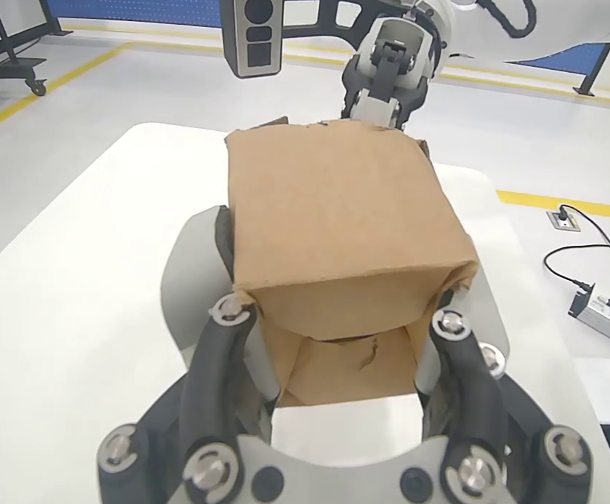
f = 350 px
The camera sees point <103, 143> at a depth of 172.7 cm.
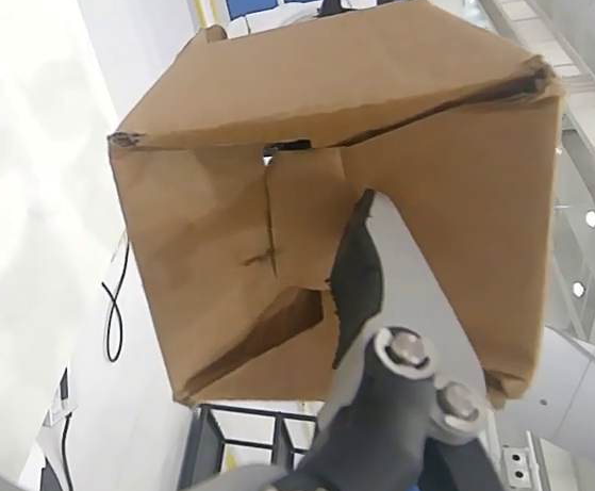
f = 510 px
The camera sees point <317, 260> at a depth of 13.6 cm.
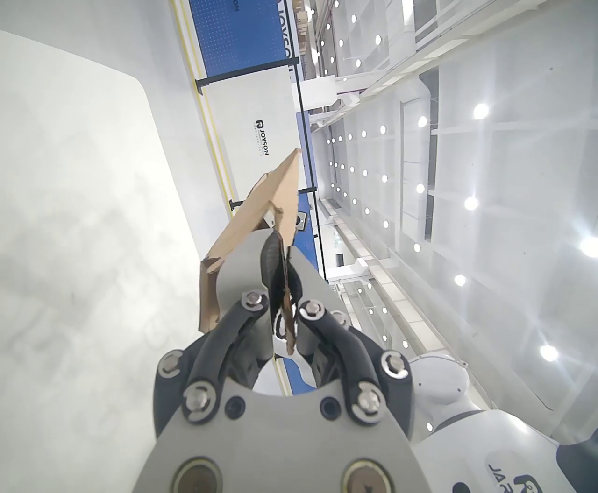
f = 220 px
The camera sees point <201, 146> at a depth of 243.0 cm.
